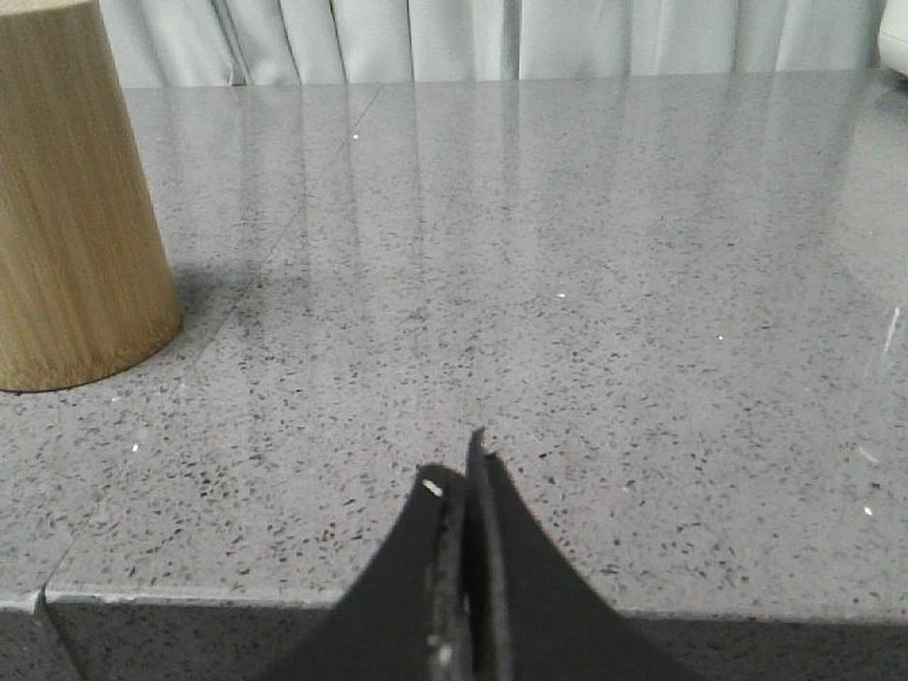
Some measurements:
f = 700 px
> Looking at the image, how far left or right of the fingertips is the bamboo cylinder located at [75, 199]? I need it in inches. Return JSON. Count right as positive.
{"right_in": -5.2}
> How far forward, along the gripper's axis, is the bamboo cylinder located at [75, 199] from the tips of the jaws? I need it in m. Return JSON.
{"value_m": 0.140}
